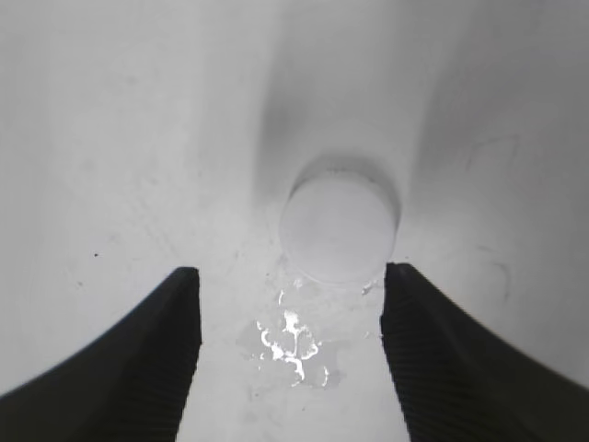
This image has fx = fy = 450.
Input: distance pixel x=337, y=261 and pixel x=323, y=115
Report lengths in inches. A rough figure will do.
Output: 2 inches.
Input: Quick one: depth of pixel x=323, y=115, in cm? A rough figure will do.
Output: 15 centimeters.
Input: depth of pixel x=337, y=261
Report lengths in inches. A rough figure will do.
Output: 6 inches.
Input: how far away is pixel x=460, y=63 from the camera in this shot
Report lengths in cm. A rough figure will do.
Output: 14 centimeters.
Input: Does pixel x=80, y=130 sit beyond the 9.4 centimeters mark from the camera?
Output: Yes.
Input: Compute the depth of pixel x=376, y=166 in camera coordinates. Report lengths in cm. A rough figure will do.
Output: 15 centimeters.
